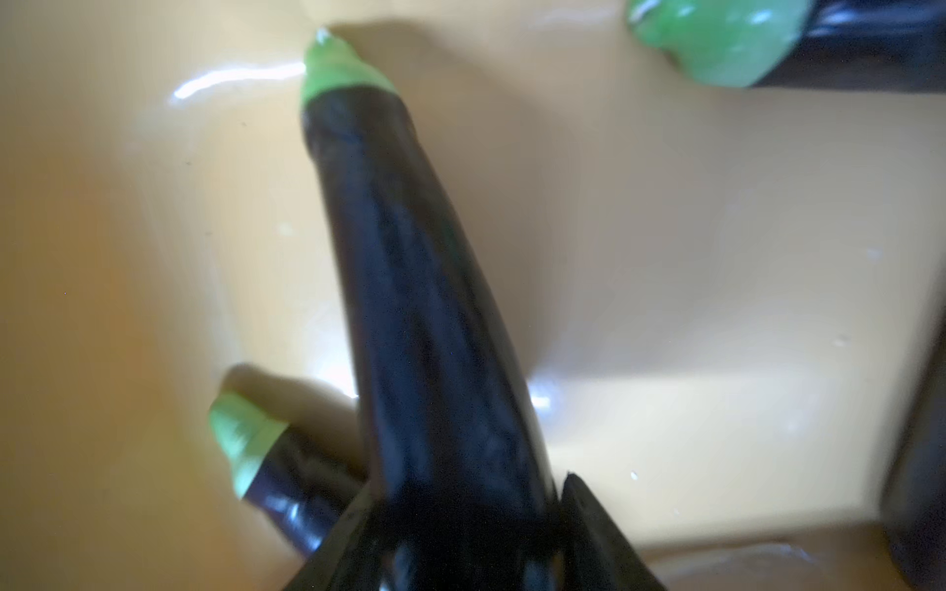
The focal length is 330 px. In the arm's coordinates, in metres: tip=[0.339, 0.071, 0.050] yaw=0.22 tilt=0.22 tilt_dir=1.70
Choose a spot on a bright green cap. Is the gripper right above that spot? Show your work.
Bright green cap: at (248, 432)
Going straight down, the gripper lands at: (468, 421)
Error right in the picture ≈ -0.077 m
Error up in the picture ≈ 0.004 m
Picture right, in the arm's axes = (cos(yaw), sin(yaw)) = (cos(0.22), sin(0.22)) = (0.976, 0.218)
Picture up, in the arm's axes = (-sin(yaw), cos(yaw)) = (-0.218, 0.976)
Move = error right × picture right + error up × picture up = -0.077 × (0.976, 0.218) + 0.004 × (-0.218, 0.976) = (-0.076, -0.013) m
New position = tip + move = (0.339, 0.071) + (-0.076, -0.013) = (0.263, 0.058) m
Length of the move = √((-0.076)² + (-0.013)²) = 0.077 m
Lined up (within 0.02 m)? 0.077 ≥ 0.02, so no
